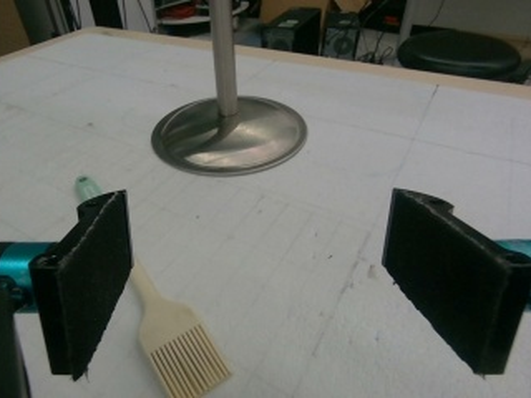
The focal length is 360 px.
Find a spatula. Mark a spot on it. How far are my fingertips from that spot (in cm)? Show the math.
Where the fingertips would meet: at (248, 219), depth: about 11.2 cm
Spatula: at (189, 367), depth: about 17.2 cm
Ahead = object depth - fingertip depth = 17.2 - 11.2 = 6.0 cm
Right of the fingertips: about -2.3 cm
Down from the fingertips: about 7.4 cm
Straight-line distance = sqrt(ahead^2 + right^2 + down^2) = sqrt(6.0^2 + (-2.3)^2 + 7.4^2) = 9.8 cm
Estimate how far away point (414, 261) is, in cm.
8.9
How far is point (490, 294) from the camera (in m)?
0.066
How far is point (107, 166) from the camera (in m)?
0.316
